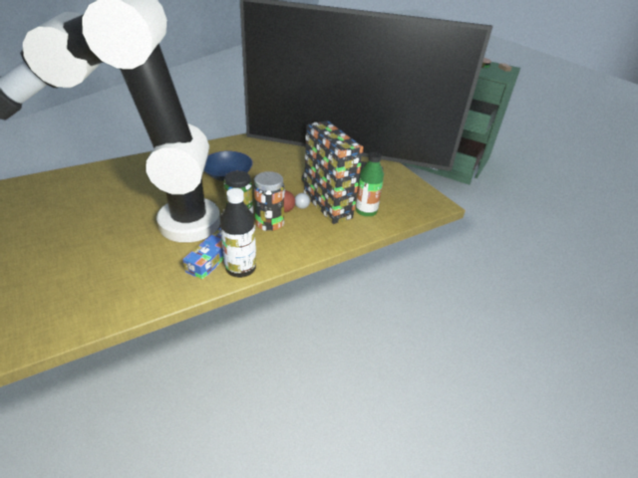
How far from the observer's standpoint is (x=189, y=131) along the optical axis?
2.925 ft

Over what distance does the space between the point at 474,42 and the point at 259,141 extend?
2.295 feet

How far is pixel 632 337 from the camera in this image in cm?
170.8

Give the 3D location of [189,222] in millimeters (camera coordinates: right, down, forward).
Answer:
(-296, -38, 988)

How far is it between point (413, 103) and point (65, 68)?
2.508ft

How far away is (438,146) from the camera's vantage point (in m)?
1.138

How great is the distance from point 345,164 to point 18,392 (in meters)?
1.279

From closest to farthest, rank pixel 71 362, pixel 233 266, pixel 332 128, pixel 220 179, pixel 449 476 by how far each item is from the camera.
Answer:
pixel 233 266 → pixel 332 128 → pixel 220 179 → pixel 449 476 → pixel 71 362

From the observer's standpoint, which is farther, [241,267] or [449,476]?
[449,476]

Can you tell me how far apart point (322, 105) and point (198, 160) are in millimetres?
413

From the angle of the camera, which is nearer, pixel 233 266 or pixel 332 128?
pixel 233 266

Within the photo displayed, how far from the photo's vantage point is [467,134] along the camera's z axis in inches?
97.74

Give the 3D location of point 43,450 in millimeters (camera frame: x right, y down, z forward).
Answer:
(-796, 612, 1245)

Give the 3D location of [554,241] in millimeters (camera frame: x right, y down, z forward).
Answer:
(1183, 13, 2164)

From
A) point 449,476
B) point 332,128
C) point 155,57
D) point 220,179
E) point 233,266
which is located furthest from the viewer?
point 449,476

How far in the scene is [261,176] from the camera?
98.4cm

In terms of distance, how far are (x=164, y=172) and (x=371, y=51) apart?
1.842 feet

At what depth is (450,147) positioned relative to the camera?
1.132m

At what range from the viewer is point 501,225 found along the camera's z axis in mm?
2243

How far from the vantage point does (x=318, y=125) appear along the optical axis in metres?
1.043

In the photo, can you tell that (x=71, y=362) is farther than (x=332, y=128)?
Yes

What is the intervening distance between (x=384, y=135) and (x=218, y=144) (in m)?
0.534

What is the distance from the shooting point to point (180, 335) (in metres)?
1.588
